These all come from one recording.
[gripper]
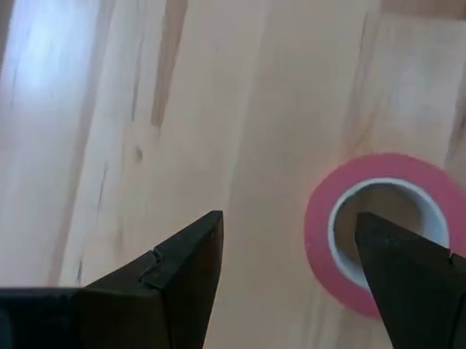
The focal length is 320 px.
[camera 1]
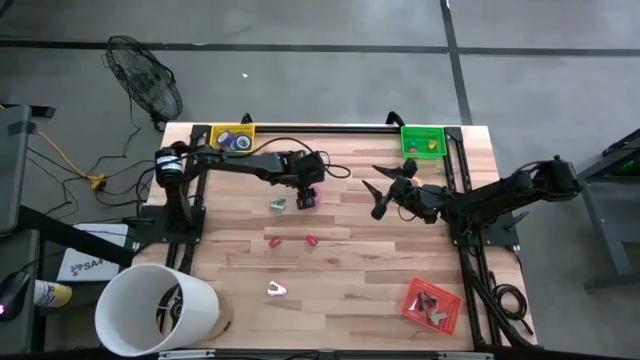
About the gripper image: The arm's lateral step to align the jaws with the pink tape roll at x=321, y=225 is 1.3 cm to the right.
